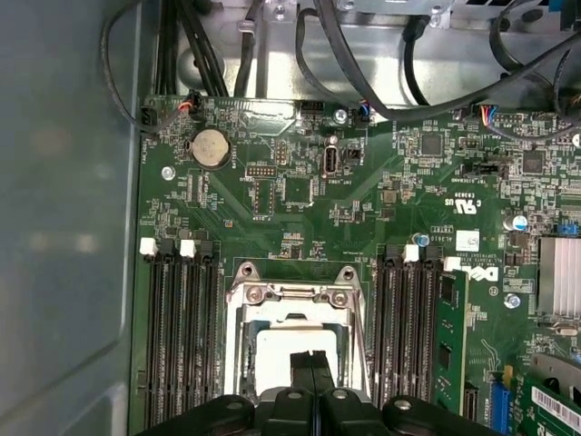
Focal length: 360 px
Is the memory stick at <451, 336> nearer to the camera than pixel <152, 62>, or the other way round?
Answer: The memory stick at <451, 336> is the nearer one.
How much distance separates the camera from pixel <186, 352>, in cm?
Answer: Approximately 19.6 centimetres.
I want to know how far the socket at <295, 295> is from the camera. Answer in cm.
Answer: The depth is 19.4 centimetres.
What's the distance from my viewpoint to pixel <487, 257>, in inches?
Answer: Maybe 7.9 inches.
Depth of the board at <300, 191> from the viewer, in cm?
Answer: Around 20.0 centimetres.
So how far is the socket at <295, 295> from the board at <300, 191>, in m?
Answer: Straight line: 0.057 metres.
